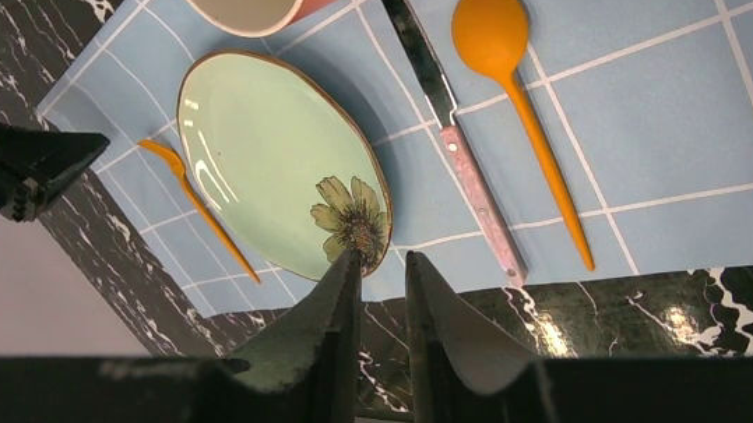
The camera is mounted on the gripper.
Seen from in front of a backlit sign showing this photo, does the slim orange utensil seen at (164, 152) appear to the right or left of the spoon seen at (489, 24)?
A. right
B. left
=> B
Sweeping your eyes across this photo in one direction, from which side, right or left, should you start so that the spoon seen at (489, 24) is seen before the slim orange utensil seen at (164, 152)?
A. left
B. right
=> B
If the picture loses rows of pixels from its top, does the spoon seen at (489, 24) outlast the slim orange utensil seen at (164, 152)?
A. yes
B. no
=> B
